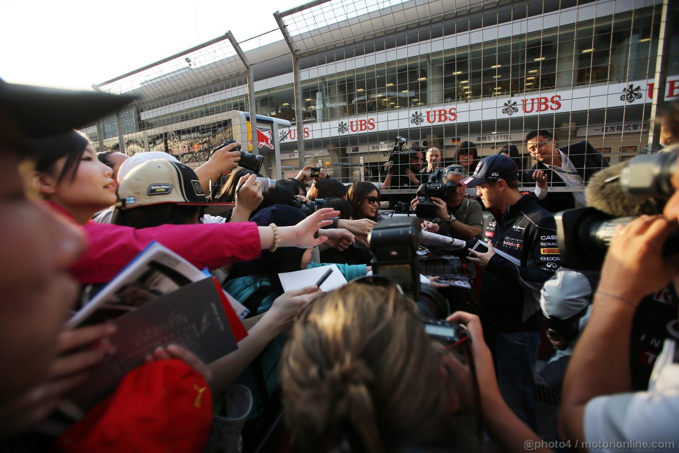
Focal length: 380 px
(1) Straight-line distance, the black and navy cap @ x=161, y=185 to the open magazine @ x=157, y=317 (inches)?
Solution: roughly 16.9 in
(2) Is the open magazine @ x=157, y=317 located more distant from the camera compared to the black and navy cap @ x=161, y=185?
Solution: Nope
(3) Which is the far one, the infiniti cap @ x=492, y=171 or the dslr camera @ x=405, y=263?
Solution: Probably the infiniti cap.
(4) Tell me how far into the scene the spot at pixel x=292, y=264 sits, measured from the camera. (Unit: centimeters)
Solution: Roughly 108.9 cm from the viewpoint.
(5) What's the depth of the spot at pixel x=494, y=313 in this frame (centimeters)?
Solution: Around 155.9 cm.
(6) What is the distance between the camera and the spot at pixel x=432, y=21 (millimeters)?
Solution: Approximately 1794 mm.
